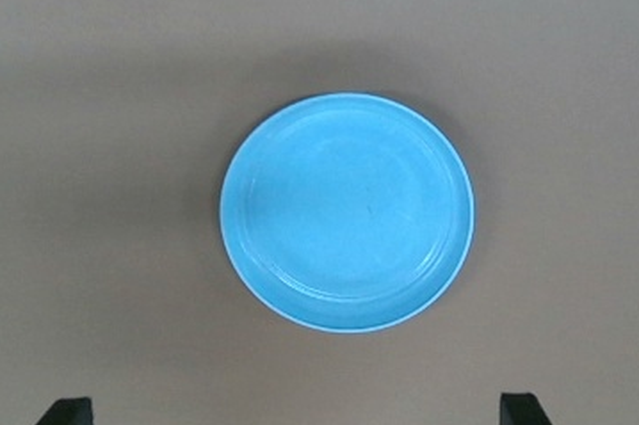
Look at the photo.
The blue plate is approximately 7.8 in in width.
